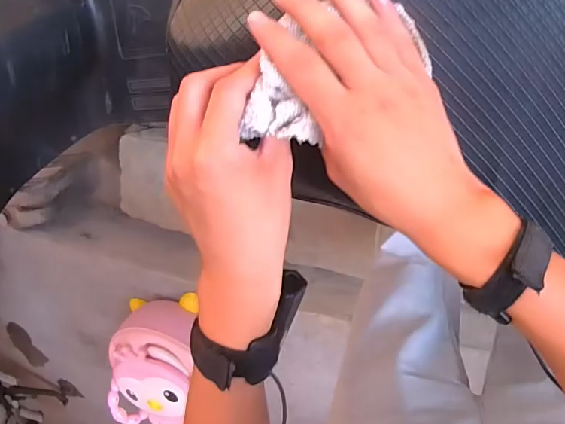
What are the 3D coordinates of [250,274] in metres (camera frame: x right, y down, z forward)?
(-0.019, 0.036, 0.268)

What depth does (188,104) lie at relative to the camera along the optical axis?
0.254 m

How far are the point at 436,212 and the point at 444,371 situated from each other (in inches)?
14.69

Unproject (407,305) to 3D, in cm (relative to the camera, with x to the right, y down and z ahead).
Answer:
(17.5, 13.3, 62.7)

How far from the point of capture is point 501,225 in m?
0.235

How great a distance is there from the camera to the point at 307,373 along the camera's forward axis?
1.159 m

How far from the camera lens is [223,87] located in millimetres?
250

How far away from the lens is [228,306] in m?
0.275

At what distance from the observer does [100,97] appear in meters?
0.810

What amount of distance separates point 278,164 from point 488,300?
0.143 metres

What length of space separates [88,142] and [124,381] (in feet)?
2.068

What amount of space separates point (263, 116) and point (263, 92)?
1.3 cm

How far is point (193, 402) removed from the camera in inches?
11.91

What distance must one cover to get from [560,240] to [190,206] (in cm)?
27.7

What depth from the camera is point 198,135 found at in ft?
0.806

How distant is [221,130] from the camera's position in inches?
9.59

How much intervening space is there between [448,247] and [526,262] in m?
0.044

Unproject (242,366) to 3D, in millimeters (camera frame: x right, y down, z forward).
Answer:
(-28, 94, 279)
